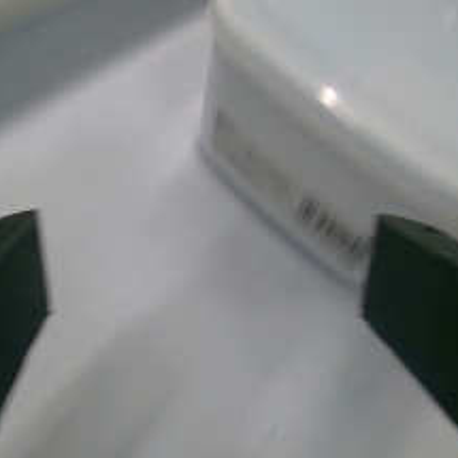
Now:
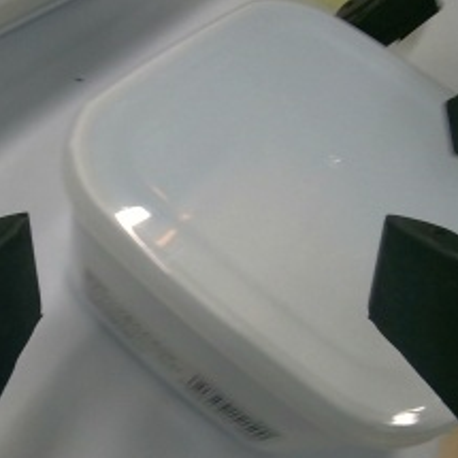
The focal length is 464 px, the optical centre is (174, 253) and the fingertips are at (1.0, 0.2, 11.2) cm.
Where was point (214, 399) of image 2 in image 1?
[320, 222]
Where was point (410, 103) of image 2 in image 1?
out of view
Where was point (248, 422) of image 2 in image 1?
[350, 241]
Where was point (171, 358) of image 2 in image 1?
[285, 187]
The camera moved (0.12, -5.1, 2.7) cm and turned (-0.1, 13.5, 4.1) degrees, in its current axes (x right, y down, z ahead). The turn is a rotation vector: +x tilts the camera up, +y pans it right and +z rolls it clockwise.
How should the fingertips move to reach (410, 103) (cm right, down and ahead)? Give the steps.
Match in image 1: out of view, so can't triangulate
Estimated depth ≈ 15.1 cm
Right of the camera = (x − centre x) × depth / focal length = (410 − 174) × 15.1 / 464 = 7.7 cm
Down from the camera = (y − centre y) × depth / focal length = (103 − 253) × 15.1 / 464 = -4.9 cm
From the fingertips = (right, down, depth) − fingertips = (7.7, -4.9, 15.1) − (1.0, 0.2, 11.2) = (6.7, -5.1, 3.9) cm
Would closing now pinch that exact spot? no
